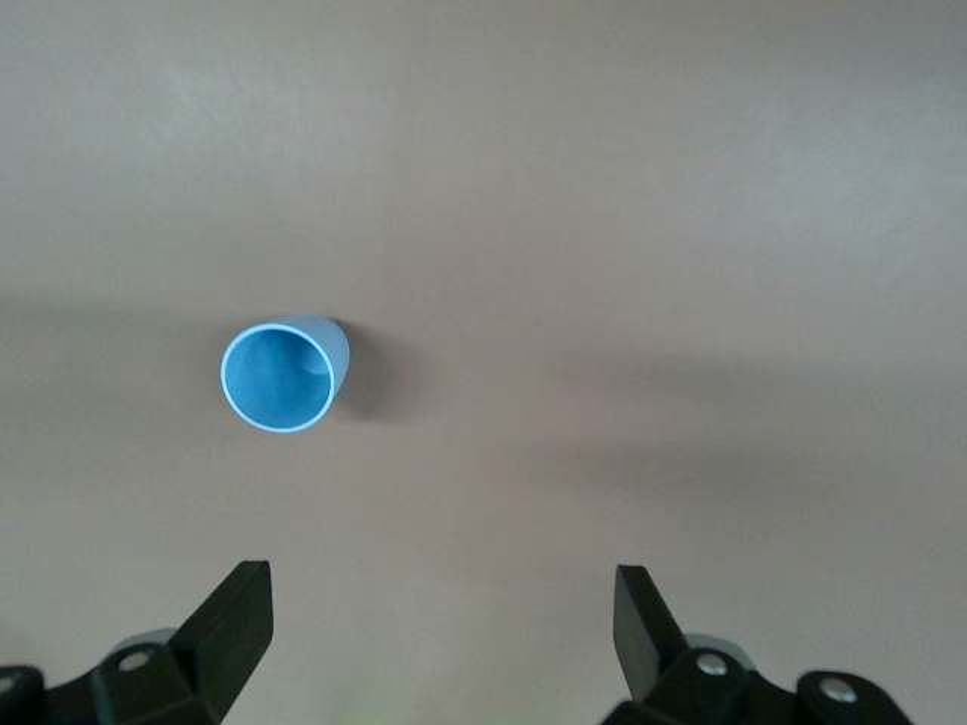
- the cup seen at 283,376 offset from the jaw tips along pointing direction: 33.2 cm
- lateral and vertical TCP move to the cup seen at 283,376: left 15.8 cm and up 1.2 cm
